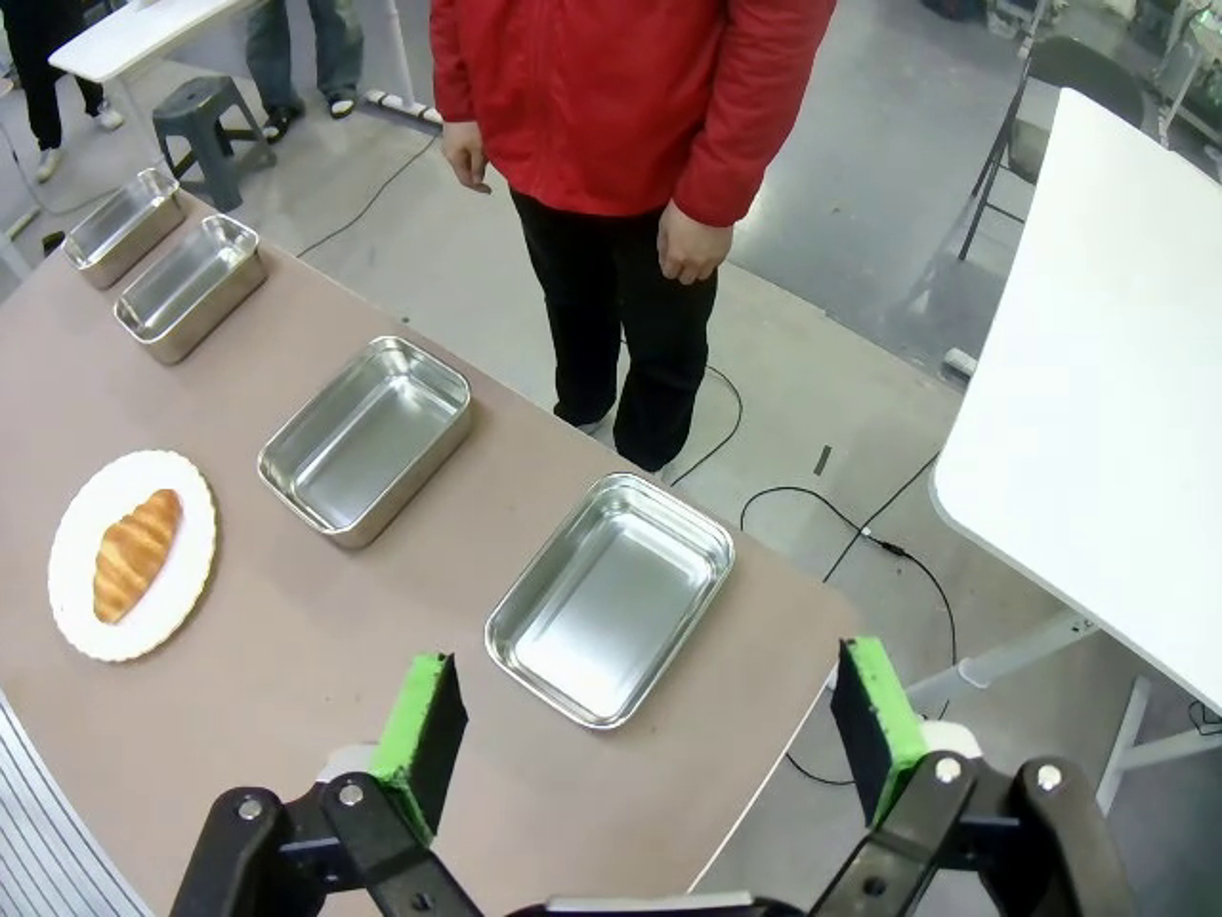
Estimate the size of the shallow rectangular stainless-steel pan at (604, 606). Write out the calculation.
Physical size: about 18.9 cm
Opposite edges: (539, 694), (682, 503)
Size in the image = sqrt((682 - 539)^2 + (694 - 503)^2) = 239 px
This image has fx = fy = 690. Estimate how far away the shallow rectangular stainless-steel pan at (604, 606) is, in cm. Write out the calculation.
Distance = focal length * physical size / size in the image = 690 * 18.9 / 239 = 54.6 cm
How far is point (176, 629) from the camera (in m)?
0.534
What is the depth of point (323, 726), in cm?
50.1
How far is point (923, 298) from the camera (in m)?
1.893
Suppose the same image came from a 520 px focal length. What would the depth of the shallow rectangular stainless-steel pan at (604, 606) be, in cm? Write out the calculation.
Distance = focal length * physical size / size in the image = 520 * 18.9 / 239 = 41.1 cm
